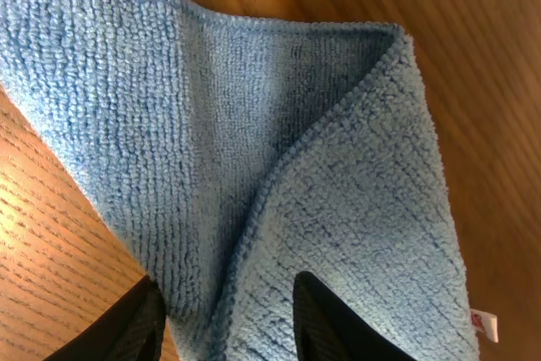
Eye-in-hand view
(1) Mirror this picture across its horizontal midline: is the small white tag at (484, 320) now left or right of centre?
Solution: right
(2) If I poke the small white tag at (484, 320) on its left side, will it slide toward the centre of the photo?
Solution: no
